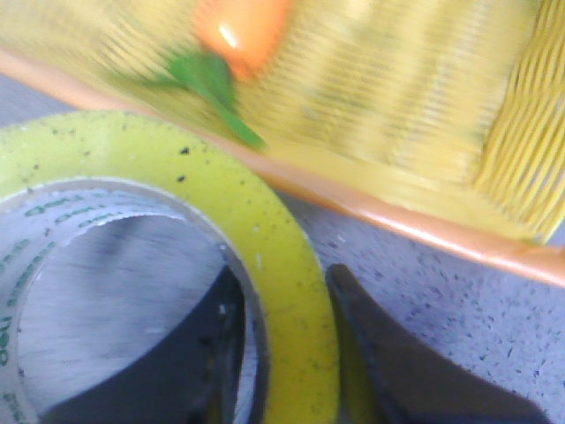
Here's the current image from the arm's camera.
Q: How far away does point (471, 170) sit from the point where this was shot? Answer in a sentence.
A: Point (471, 170) lies at roughly 21.7 cm from the camera.
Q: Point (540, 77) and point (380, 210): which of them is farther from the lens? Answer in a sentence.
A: Comparing point (540, 77) with point (380, 210), the object at greater depth is point (540, 77).
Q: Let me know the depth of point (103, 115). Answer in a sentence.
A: The distance between the lens and point (103, 115) is 9.9 cm.
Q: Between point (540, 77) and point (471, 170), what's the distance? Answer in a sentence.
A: The estimated distance from point (471, 170) to point (540, 77) is 6.0 cm.
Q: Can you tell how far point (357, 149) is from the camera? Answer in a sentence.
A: The camera is separated from point (357, 149) by 22.4 cm.
